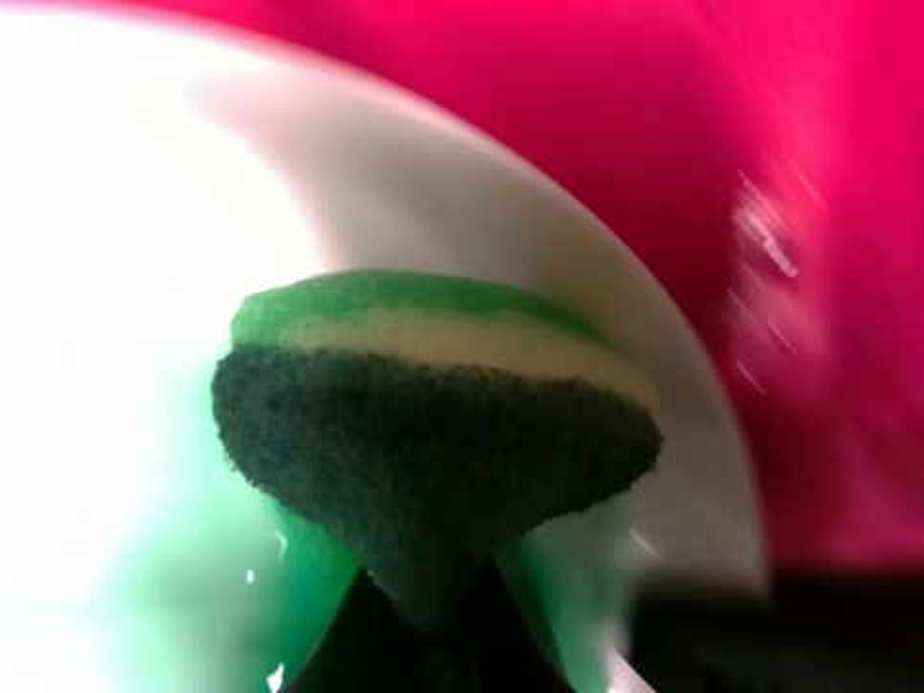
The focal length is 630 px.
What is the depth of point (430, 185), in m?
0.091
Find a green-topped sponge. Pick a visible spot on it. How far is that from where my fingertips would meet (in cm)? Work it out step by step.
Where the fingertips would meet: at (424, 568), depth ~ 9.5 cm
Green-topped sponge: at (436, 416), depth ~ 7.9 cm
Ahead = object depth - fingertip depth = 7.9 - 9.5 = -1.6 cm
Right of the fingertips ~ 0.2 cm
Down from the fingertips ~ -2.5 cm
Straight-line distance = sqrt(ahead**2 + right**2 + down**2) = sqrt((-1.6)**2 + 0.2**2 + (-2.5)**2) = 3.0 cm
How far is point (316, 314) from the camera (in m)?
0.085
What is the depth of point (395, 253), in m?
0.093
